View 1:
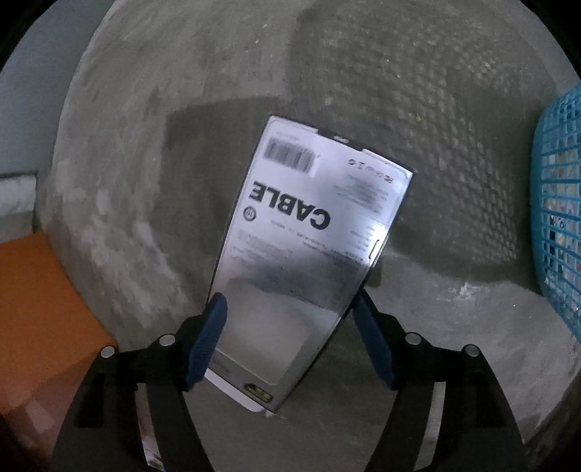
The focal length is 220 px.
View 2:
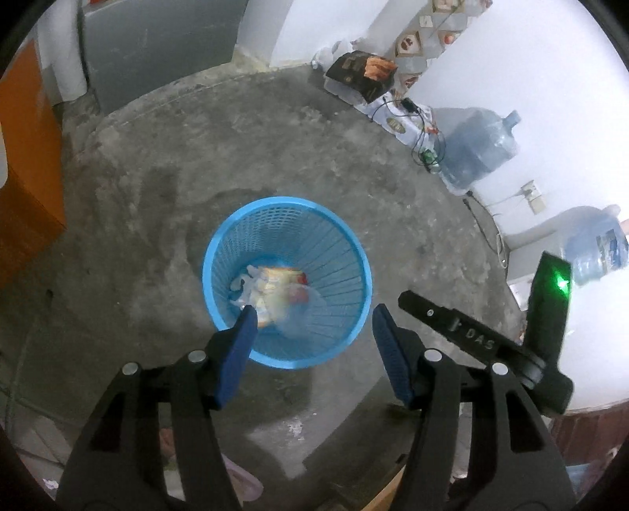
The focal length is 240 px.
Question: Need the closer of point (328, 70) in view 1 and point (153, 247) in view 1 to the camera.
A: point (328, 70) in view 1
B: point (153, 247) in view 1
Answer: A

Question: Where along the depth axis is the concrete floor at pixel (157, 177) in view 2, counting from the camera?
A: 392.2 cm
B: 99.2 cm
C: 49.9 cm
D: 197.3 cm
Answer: C

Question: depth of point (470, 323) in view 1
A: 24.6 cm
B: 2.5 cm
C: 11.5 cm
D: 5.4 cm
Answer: C

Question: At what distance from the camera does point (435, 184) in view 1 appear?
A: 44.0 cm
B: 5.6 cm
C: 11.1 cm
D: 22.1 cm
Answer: C

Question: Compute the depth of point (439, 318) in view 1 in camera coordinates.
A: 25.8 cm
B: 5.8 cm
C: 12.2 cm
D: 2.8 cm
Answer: C

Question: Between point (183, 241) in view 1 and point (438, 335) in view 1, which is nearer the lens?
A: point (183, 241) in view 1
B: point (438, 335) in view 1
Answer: B

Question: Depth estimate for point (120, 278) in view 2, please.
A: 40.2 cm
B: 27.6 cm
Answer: A

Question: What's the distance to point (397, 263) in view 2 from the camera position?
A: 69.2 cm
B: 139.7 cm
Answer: A

